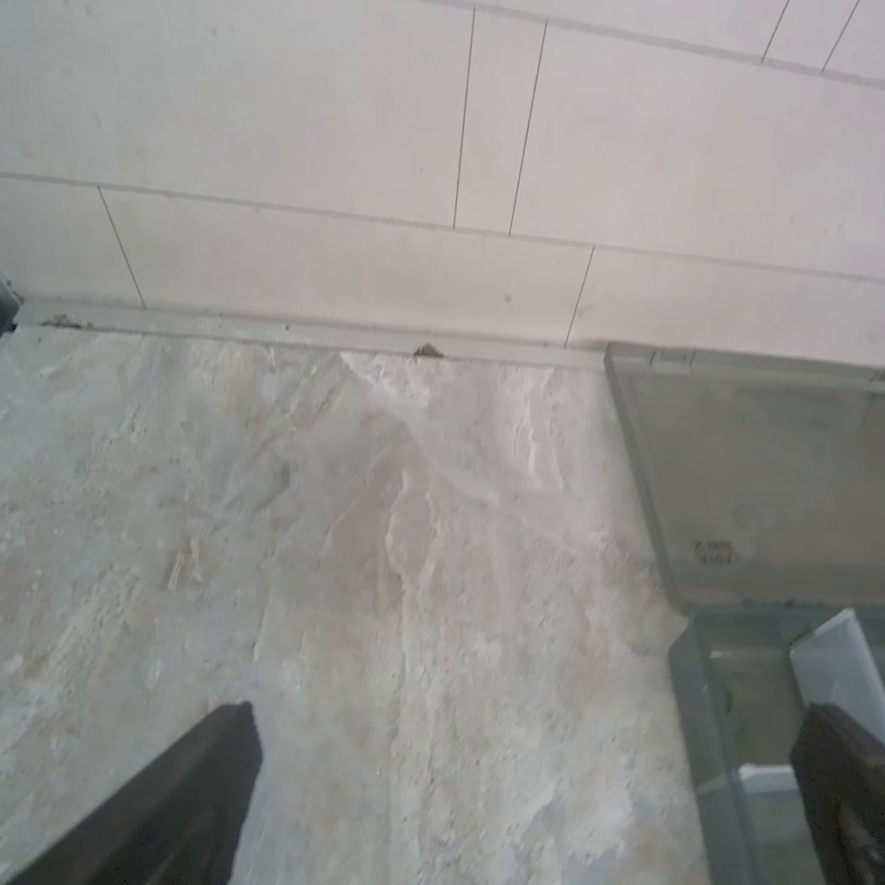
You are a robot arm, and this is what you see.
**Question:** What is the distance that the fingertips are from the grey-green organizer case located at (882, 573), in inches?
**Answer:** 14.0 in

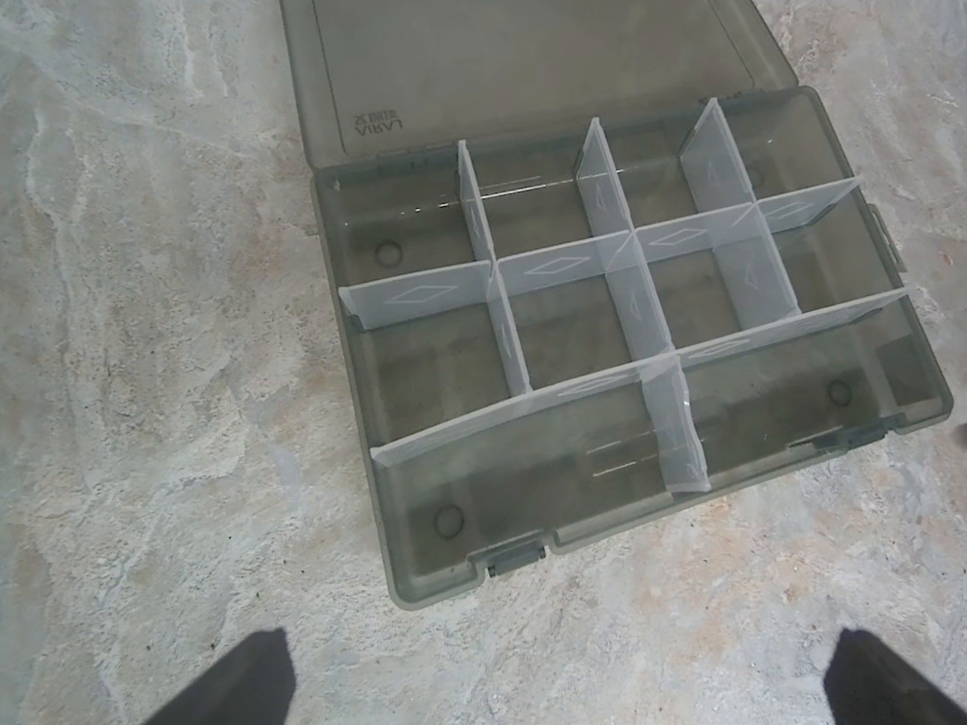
**Question:** What is the distance that the fingertips are from the grey-green organizer case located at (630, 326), in inches?
**Answer:** 9.5 in

